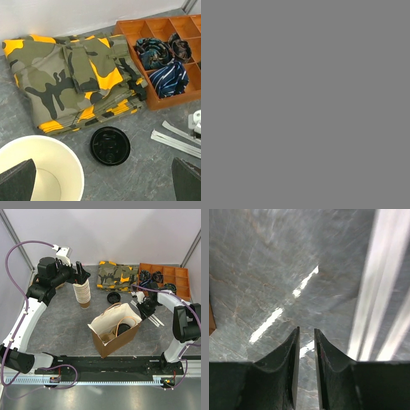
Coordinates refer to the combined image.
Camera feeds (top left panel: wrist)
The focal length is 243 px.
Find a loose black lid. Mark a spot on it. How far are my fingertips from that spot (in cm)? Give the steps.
Where the fingertips would meet: at (102, 164), depth ≈ 14.9 cm
Loose black lid: at (110, 146), depth ≈ 53.8 cm
Ahead = object depth - fingertip depth = 53.8 - 14.9 = 38.9 cm
Right of the fingertips ≈ 1.2 cm
Down from the fingertips ≈ 0.9 cm
Total distance = √(ahead² + right² + down²) = √(38.9² + 1.2² + 0.9²) = 38.9 cm
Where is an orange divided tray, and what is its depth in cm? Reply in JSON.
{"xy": [182, 97], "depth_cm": 61.4}
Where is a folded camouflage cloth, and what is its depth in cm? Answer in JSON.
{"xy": [77, 78], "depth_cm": 55.1}
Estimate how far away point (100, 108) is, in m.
0.545
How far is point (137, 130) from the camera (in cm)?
58.4
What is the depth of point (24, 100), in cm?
54.1
